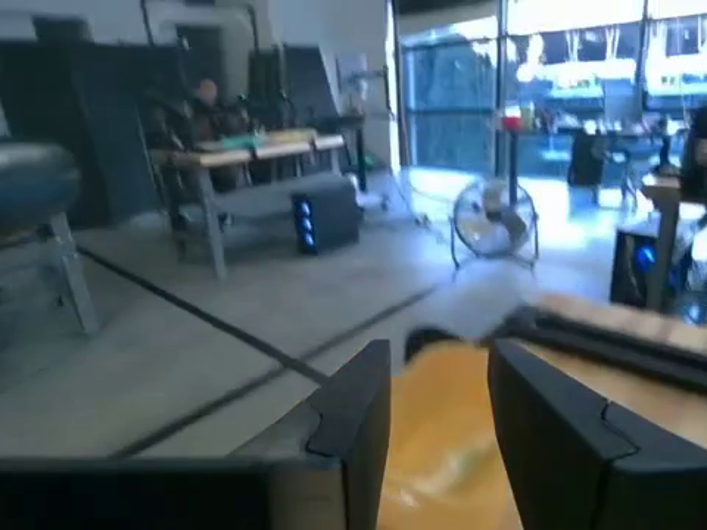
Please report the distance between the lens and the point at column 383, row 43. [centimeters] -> 539.7 cm.
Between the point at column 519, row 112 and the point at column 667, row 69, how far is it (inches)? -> 48.3 in.
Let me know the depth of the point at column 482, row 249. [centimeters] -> 336.7 cm.
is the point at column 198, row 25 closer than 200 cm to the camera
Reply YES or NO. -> NO.
